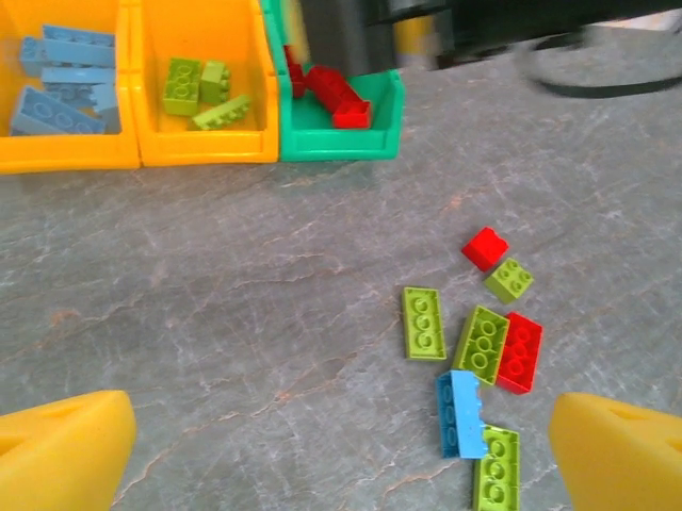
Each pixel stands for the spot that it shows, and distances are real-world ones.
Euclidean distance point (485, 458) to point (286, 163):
32.3cm.
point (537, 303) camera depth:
41.3cm.
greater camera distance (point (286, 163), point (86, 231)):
Point (286, 163).
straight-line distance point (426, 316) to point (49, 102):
37.3cm.
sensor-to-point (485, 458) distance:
32.6cm.
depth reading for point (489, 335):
36.2cm.
